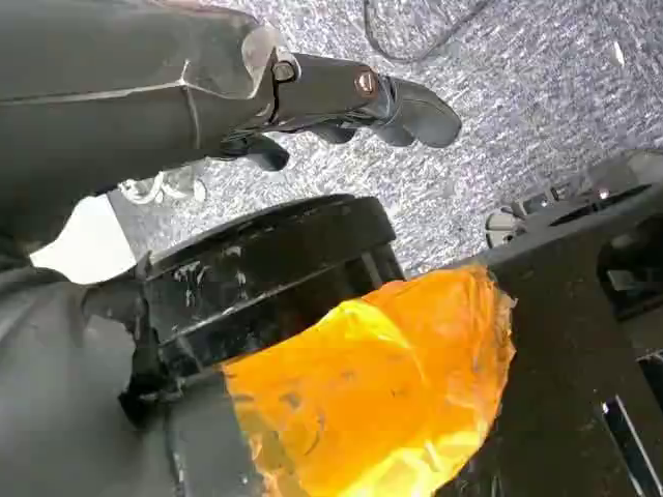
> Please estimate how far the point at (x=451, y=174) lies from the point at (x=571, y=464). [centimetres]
55.3cm
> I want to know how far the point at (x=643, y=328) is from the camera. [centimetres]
14.8cm
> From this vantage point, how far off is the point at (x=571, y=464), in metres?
0.130m
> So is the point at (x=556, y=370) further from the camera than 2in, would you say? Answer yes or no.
Yes
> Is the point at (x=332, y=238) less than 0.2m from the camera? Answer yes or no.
Yes
